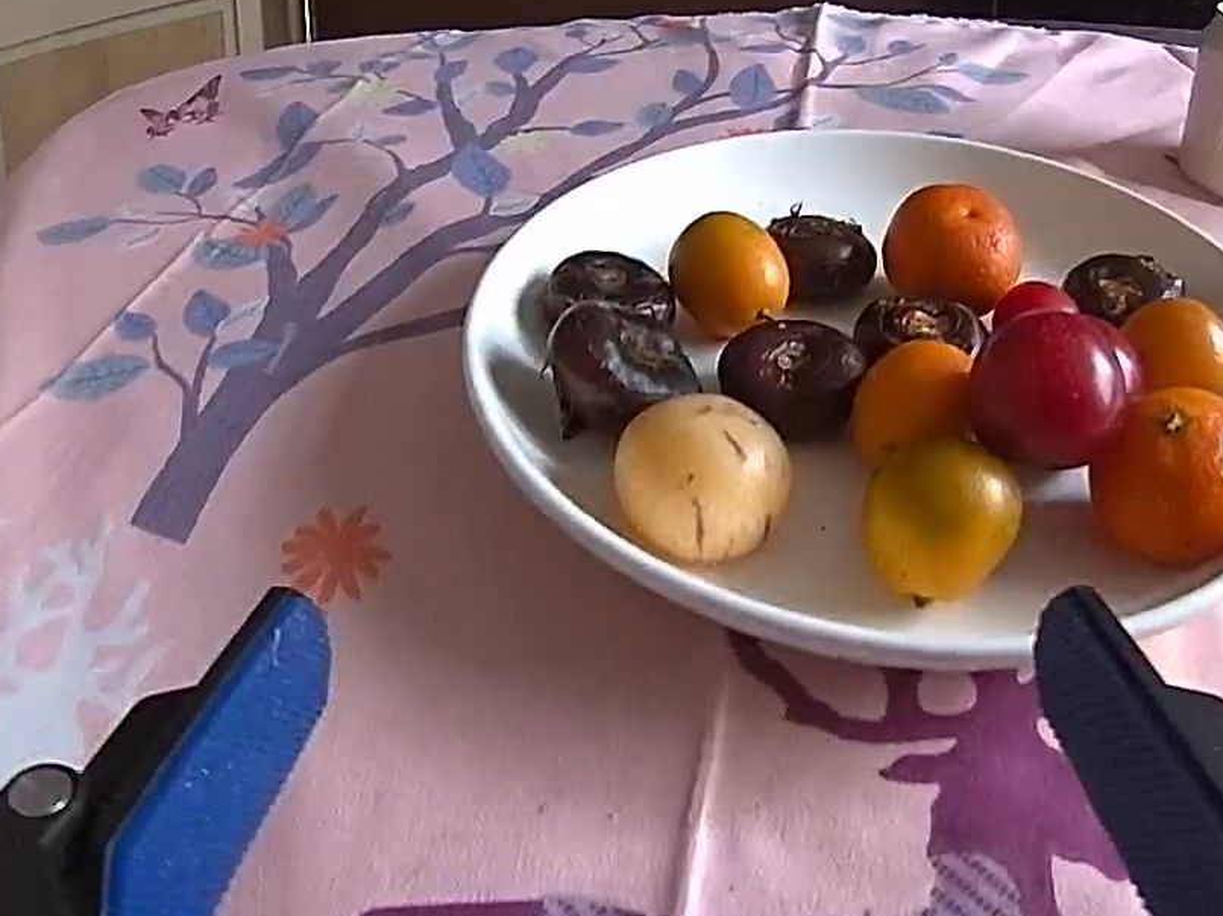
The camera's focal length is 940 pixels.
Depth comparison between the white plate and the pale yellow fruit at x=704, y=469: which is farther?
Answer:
the white plate
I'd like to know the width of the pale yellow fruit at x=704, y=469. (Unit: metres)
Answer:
approximately 0.040 metres
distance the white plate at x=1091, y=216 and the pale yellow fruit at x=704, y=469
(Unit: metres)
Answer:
approximately 0.212 metres
